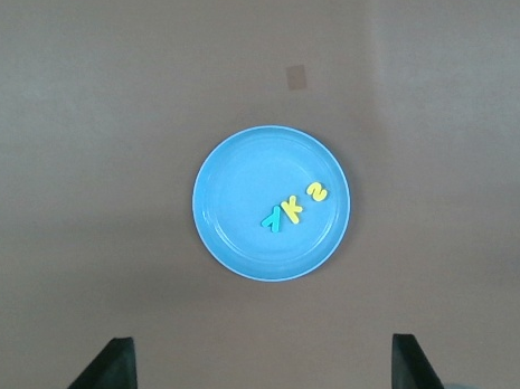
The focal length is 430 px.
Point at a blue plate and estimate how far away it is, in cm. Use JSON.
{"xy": [271, 201], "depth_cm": 56.2}
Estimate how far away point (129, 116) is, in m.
0.562
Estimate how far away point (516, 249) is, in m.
0.563
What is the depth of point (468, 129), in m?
0.552
